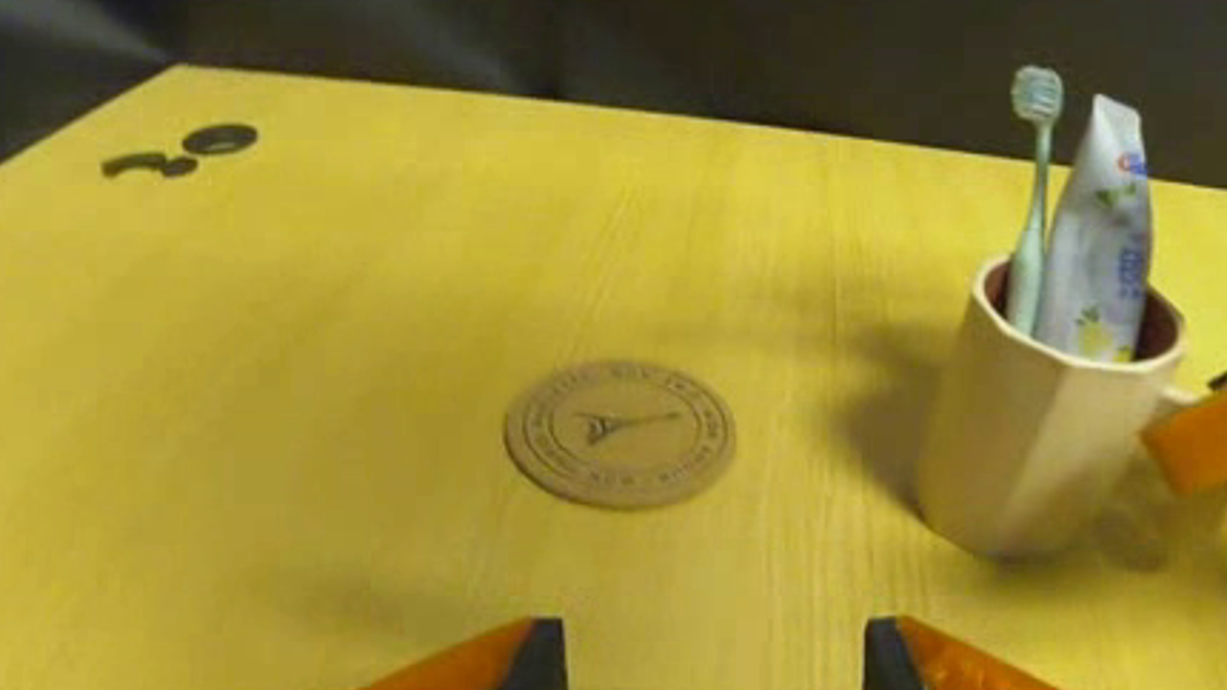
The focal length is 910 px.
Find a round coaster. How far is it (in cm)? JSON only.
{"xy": [614, 426], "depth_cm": 34.8}
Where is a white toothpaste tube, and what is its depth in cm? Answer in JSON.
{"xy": [1097, 255], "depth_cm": 28.9}
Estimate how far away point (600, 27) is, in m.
0.62
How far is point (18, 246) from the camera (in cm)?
39.0
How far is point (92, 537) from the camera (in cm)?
24.1
